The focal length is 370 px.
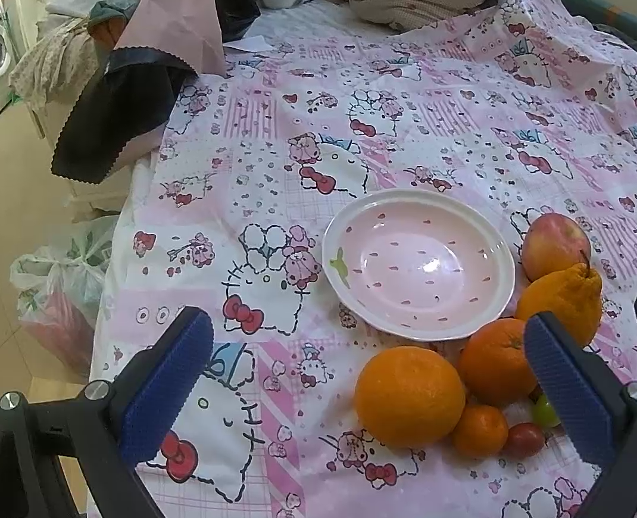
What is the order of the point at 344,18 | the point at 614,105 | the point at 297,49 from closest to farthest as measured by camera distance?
the point at 614,105, the point at 297,49, the point at 344,18

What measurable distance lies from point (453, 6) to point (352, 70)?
40.3 centimetres

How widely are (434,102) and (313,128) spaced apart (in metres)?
0.24

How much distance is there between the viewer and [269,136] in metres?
0.52

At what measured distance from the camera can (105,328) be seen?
0.32 meters

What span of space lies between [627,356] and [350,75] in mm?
663

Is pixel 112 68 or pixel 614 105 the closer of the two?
pixel 112 68

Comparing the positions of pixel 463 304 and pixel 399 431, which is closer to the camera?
pixel 399 431

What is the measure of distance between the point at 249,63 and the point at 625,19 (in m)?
1.24

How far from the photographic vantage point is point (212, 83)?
584 millimetres

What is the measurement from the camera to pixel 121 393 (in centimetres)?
7.5

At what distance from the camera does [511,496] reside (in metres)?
0.21

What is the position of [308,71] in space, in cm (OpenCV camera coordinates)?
(-2.7, -36.7, 65.6)

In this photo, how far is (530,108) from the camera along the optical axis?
23.13 inches

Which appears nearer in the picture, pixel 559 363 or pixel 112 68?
pixel 559 363

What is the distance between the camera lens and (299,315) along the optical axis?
13.22 inches

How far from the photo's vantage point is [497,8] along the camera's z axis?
0.69 m

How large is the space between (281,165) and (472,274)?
277 mm

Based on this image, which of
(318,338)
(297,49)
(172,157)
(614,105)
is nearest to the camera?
(318,338)

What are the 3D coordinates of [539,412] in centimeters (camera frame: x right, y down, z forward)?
(16.7, 12.9, 23.5)

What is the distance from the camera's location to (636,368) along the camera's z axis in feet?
0.86

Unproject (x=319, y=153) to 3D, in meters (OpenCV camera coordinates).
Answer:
(0.001, -0.146, 0.495)
